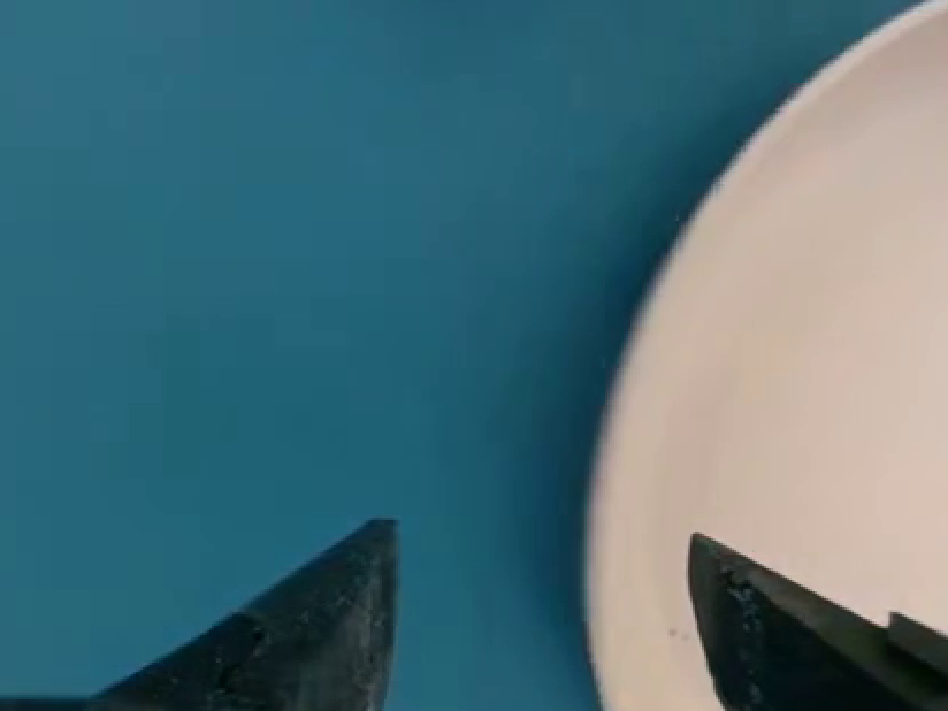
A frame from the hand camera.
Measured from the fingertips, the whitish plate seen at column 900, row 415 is 9.2 centimeters away.
